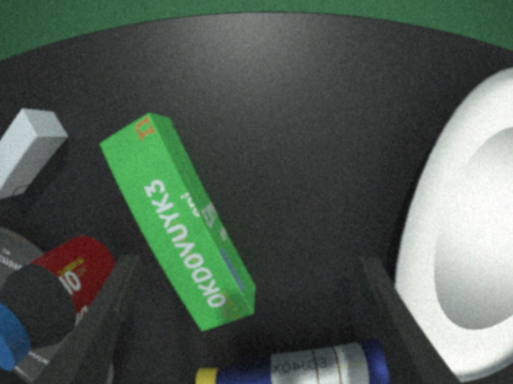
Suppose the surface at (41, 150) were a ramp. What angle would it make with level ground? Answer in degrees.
About 90°
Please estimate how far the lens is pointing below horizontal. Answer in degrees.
About 80°
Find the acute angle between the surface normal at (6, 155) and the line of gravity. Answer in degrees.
About 0°
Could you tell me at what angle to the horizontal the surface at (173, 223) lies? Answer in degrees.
About 0°
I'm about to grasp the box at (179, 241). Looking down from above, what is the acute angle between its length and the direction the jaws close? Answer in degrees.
About 64°
